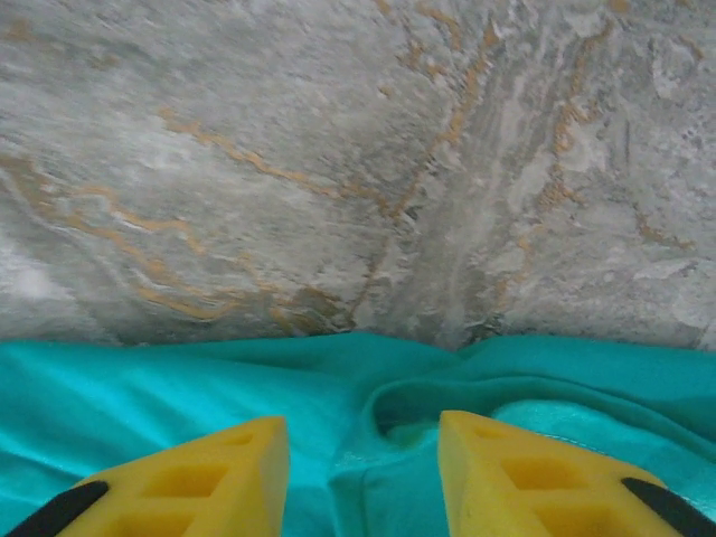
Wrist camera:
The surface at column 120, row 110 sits 0.124 m from the camera.
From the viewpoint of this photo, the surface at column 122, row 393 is 0.125 m away.
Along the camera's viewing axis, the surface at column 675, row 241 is 0.119 m out.
